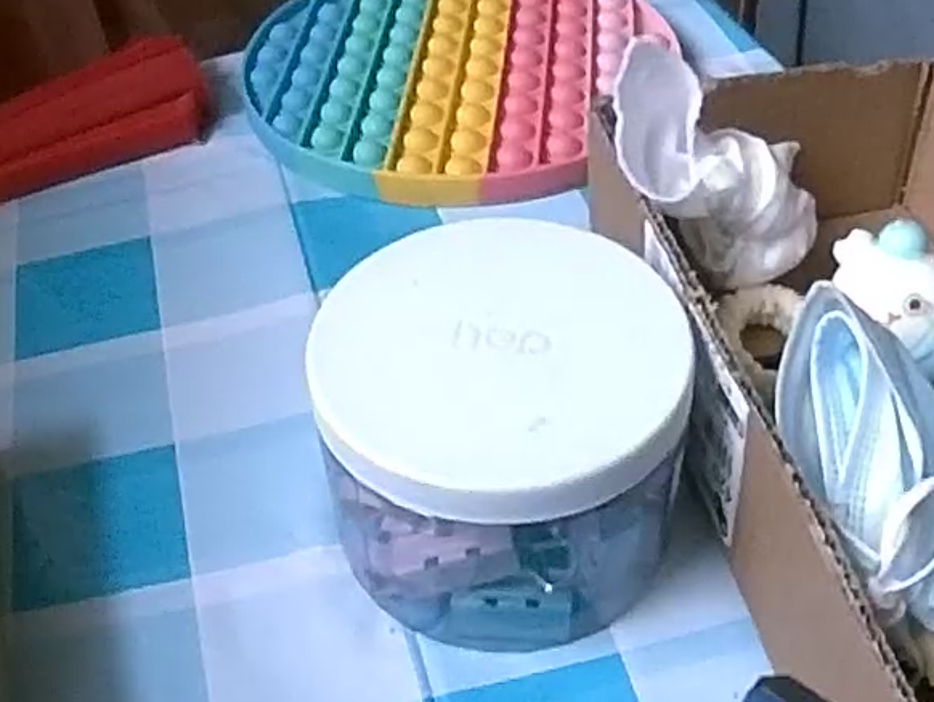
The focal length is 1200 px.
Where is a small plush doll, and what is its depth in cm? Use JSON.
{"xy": [905, 281], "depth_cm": 31.2}
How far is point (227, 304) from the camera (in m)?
0.410
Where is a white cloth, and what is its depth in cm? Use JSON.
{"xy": [705, 161], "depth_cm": 32.3}
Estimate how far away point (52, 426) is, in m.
0.377
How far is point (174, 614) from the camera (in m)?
0.319
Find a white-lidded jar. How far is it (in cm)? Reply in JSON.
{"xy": [504, 434], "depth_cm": 26.1}
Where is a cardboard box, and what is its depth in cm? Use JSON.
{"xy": [849, 546], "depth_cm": 25.5}
